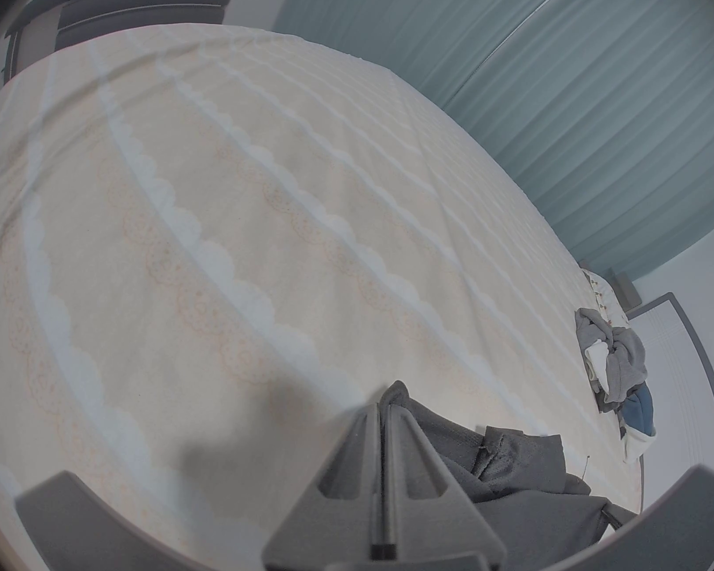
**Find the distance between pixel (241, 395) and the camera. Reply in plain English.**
I'd estimate 3.2 inches.

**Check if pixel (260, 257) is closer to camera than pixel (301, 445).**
no

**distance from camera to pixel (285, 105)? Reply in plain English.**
Its depth is about 8.1 inches.

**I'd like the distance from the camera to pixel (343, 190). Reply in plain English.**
Approximately 6.9 inches.

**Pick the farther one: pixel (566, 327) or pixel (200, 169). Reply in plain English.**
My answer is pixel (566, 327).

